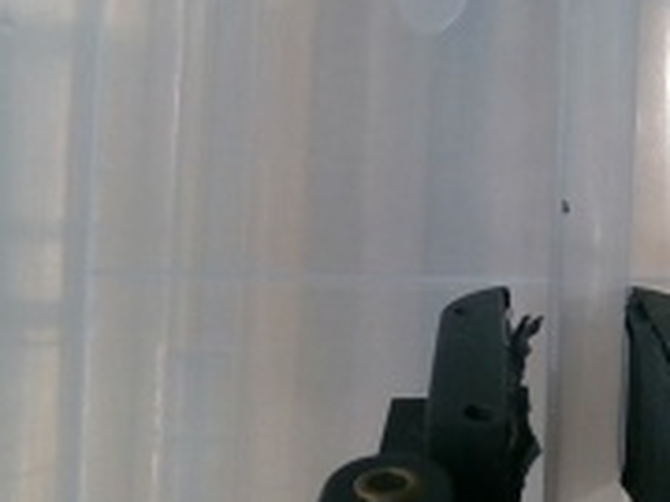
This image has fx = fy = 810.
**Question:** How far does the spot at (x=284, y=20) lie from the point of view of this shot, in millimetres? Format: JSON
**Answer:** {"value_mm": 201}

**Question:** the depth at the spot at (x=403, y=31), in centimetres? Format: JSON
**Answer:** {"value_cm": 18.0}

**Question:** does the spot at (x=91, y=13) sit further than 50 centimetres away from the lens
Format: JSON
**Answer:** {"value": false}

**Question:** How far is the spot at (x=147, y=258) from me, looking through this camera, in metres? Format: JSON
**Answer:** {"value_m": 0.224}

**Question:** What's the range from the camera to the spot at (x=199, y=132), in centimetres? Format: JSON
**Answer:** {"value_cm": 21.6}

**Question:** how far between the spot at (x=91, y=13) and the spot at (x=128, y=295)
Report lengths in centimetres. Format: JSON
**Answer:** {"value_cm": 7.5}

